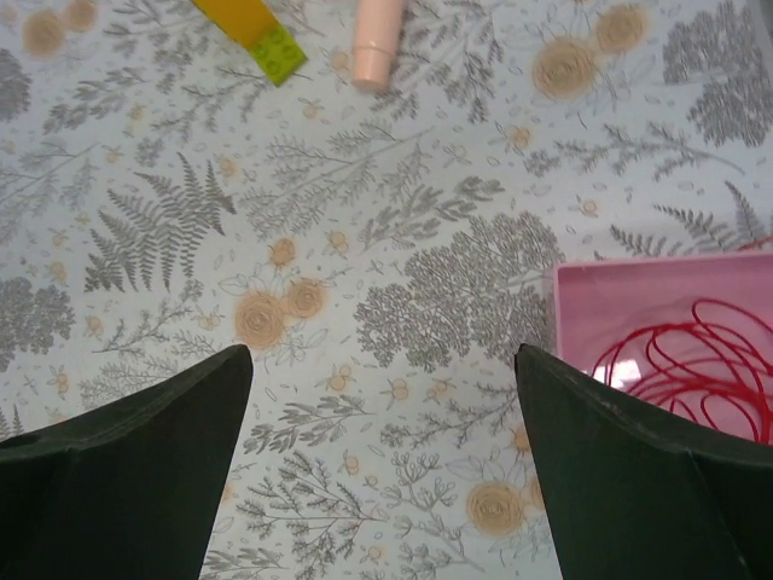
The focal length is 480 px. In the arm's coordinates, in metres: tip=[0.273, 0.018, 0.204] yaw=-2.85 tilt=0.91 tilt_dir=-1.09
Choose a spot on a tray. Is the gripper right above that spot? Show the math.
Tray: at (658, 332)
Spot straight below the gripper: (449, 326)
Offset right in the image ≈ 0.134 m
Offset up in the image ≈ -0.003 m
Image right, in the arm's axes = (cos(yaw), sin(yaw)) = (cos(-2.85), sin(-2.85)) = (-0.958, -0.287)
Image up, in the arm's axes = (-sin(yaw), cos(yaw)) = (0.287, -0.958)
Move = offset right * image right + offset up * image up = 0.134 * (-0.958, -0.287) + (-0.003) * (0.287, -0.958) = (-0.129, -0.036) m
Target = tip + move = (0.273, 0.018) + (-0.129, -0.036) = (0.144, -0.018) m
Length of the move = sqrt((-0.129)^2 + (-0.036)^2) = 0.134 m
Lined up (within 0.02 m)? 0.134 >= 0.02, so no
